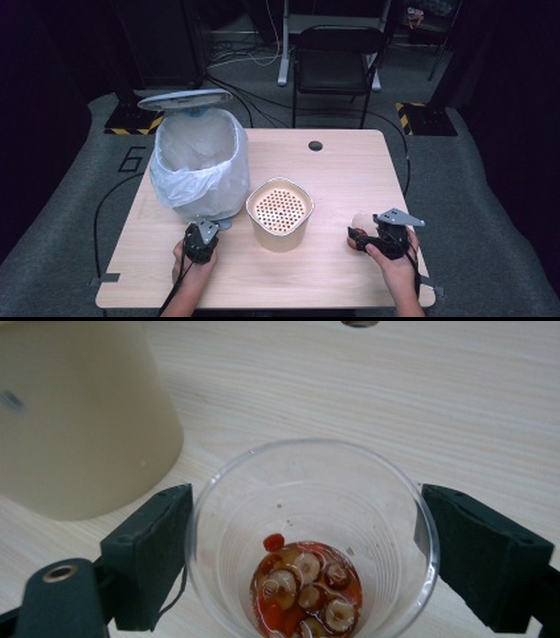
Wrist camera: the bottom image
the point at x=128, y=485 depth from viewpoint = 20 centimetres
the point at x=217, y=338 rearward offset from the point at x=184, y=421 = 10 centimetres
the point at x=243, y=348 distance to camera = 34 centimetres
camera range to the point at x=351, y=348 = 33 centimetres
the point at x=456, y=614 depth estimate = 15 centimetres
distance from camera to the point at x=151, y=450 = 20 centimetres
